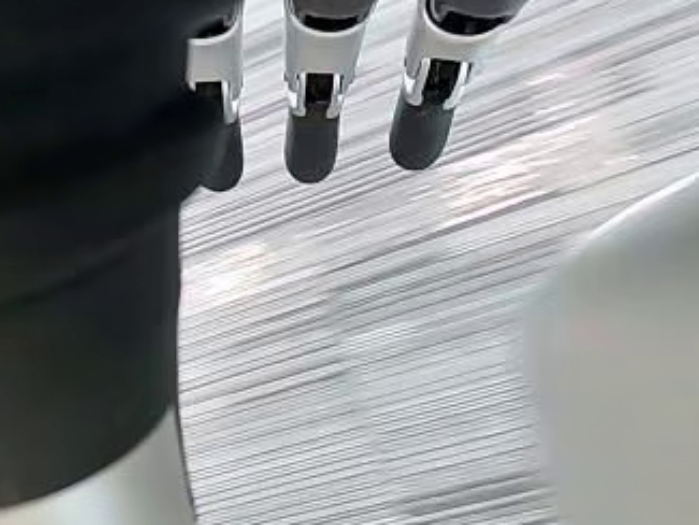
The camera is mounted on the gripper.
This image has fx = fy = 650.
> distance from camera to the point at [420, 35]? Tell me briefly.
16.6cm, roughly.
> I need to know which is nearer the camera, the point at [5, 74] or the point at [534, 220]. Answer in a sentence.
The closer one is the point at [5, 74].
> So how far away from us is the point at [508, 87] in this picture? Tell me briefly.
Roughly 54.8cm.
